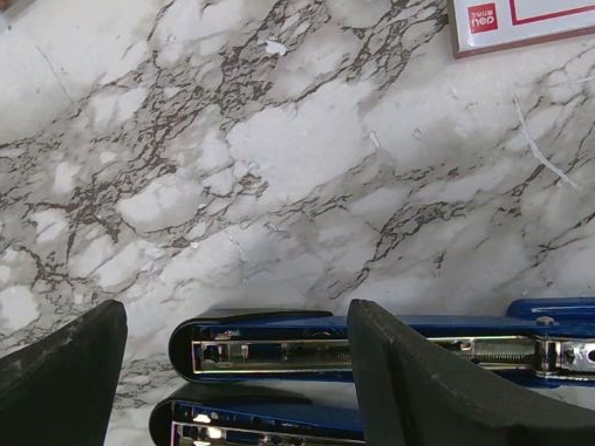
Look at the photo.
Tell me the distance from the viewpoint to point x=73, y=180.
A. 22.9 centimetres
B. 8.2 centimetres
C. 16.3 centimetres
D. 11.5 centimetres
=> A
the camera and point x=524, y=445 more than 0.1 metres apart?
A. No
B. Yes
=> A
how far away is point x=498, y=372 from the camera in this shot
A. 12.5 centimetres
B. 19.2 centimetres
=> B
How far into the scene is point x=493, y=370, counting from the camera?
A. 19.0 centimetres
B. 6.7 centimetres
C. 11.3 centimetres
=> A
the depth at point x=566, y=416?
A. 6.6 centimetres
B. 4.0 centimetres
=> A
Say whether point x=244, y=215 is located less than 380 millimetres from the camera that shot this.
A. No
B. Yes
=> B
